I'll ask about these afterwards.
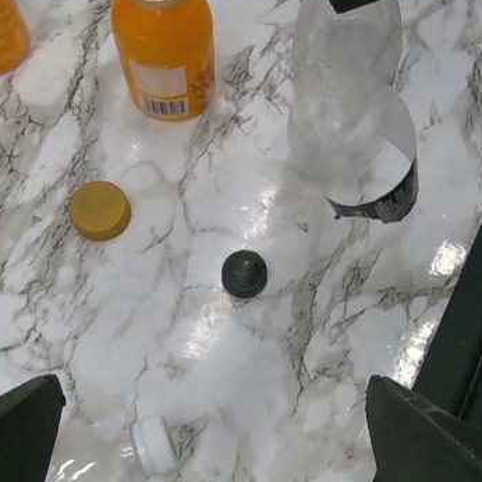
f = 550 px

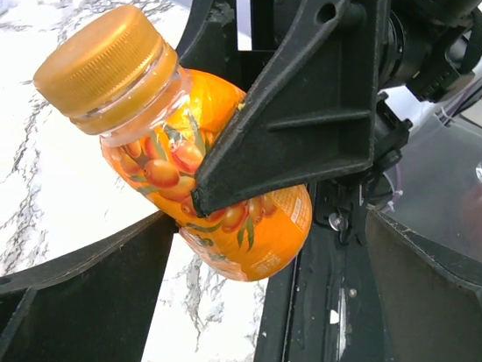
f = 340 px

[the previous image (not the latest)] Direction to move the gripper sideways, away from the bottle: right.
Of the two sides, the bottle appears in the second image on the left.
